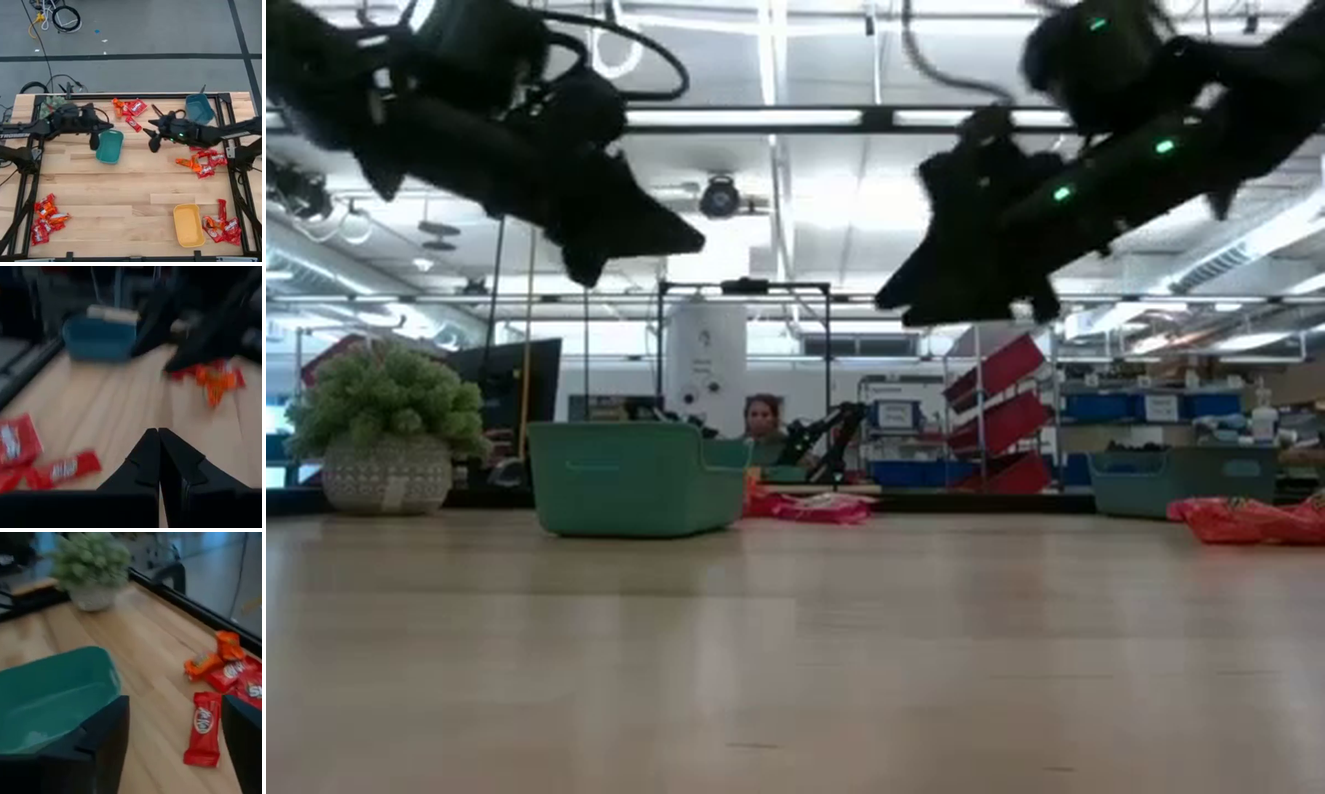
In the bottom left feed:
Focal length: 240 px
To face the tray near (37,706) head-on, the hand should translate 15.7 cm left and 10.5 cm down.
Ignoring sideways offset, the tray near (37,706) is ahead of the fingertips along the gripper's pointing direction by 17.2 cm.
